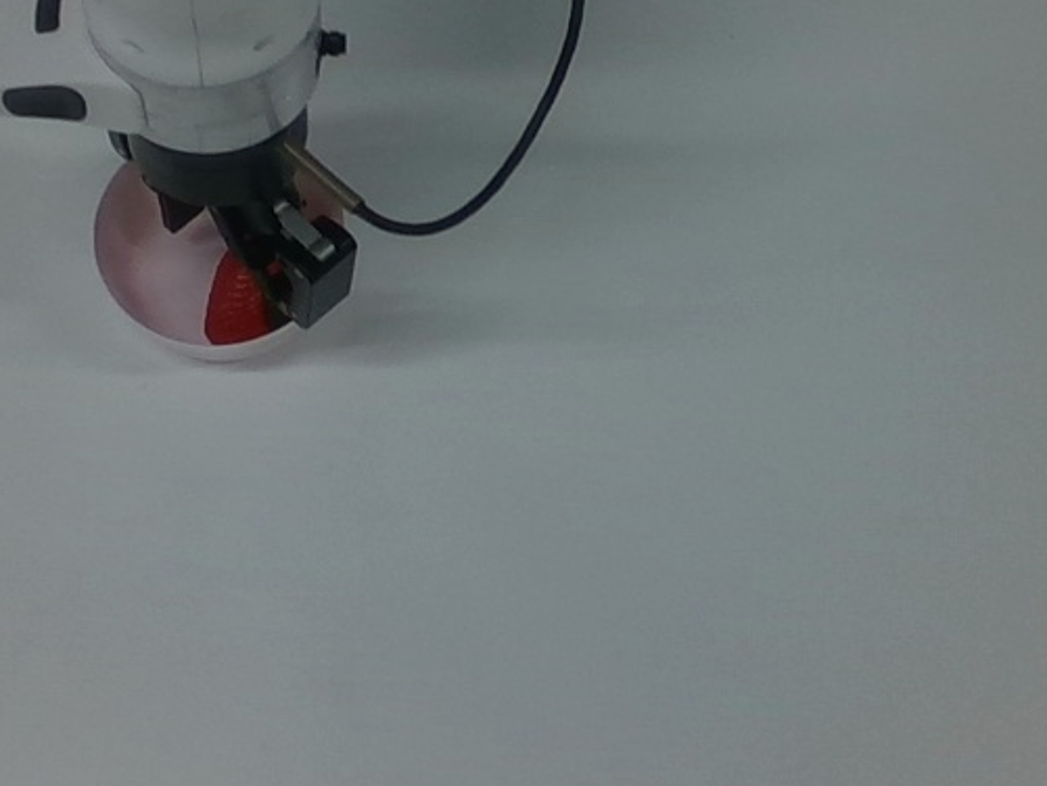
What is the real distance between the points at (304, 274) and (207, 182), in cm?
6.1
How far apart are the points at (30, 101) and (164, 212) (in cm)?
18.2
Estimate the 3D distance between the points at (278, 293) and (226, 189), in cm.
9.0
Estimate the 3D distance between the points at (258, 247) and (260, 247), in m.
0.001
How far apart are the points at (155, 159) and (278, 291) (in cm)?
10.7
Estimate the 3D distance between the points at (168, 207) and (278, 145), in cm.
15.0
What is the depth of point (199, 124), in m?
0.684
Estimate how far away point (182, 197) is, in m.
0.751
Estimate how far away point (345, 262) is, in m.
0.786
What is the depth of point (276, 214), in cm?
77.6
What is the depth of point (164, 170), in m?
0.736
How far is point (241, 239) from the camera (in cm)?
79.5
